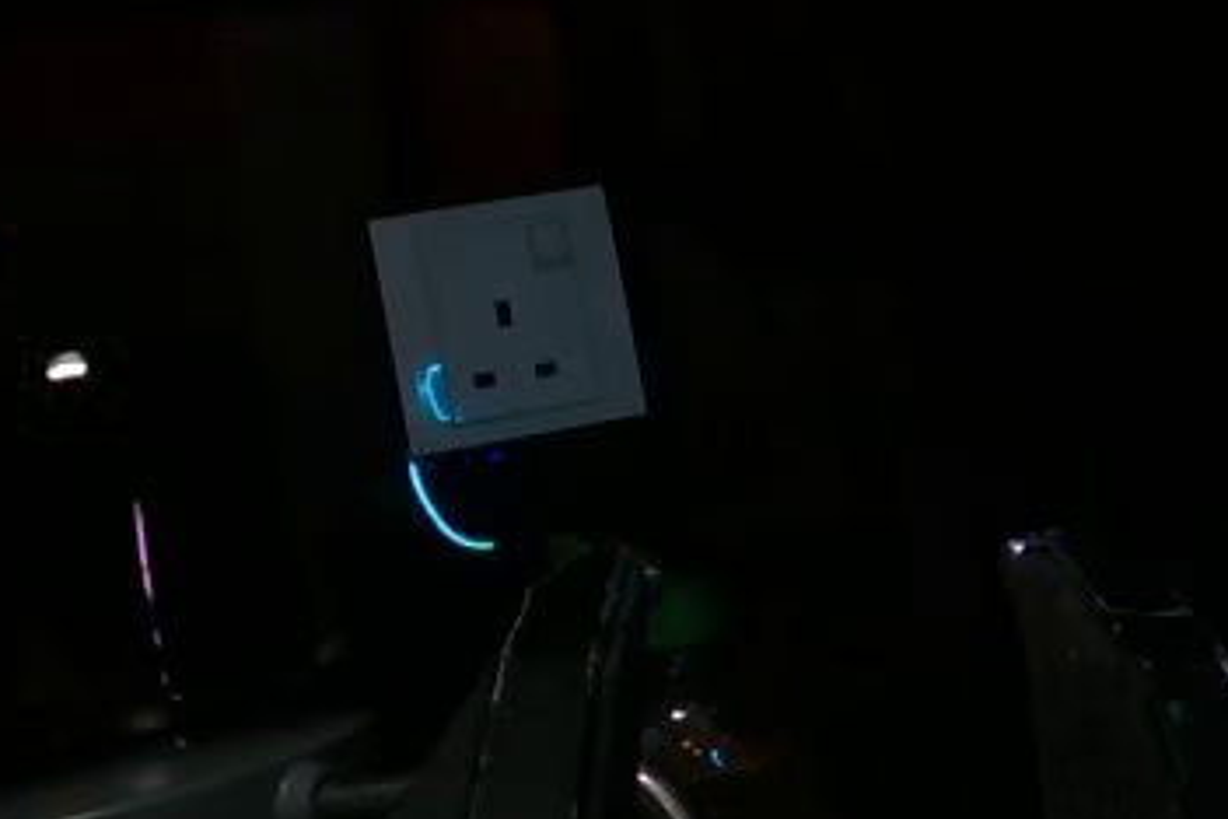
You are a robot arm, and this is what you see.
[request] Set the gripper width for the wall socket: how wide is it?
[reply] 0.083 metres.
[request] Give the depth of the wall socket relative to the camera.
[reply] 0.500 metres.
